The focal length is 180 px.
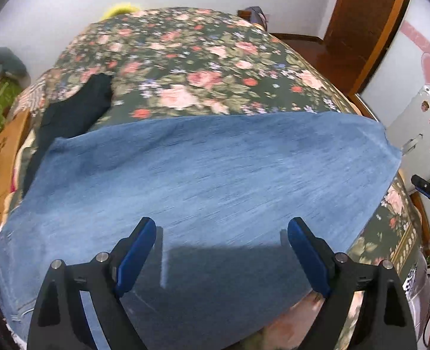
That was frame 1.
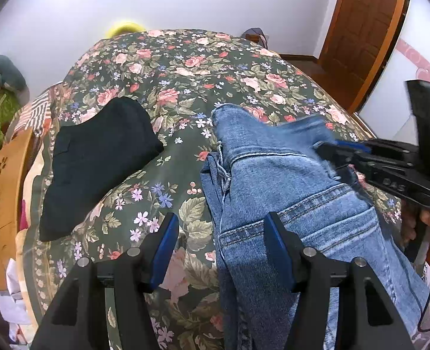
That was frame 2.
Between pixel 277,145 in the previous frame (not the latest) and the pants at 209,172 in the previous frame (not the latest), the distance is 3 inches.
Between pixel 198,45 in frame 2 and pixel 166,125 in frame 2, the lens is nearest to pixel 166,125 in frame 2.
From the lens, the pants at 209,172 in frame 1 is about 6 inches away.
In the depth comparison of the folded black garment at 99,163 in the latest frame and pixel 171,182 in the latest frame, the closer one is pixel 171,182 in the latest frame.
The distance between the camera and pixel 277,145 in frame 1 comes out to 8 inches.
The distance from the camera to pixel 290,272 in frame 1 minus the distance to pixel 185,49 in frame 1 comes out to -9 inches.
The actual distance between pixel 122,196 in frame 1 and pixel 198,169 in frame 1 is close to 3 inches.
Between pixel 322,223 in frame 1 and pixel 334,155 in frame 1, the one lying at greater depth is pixel 334,155 in frame 1.
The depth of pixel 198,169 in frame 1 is 6 inches.
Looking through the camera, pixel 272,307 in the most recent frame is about 4 inches away.
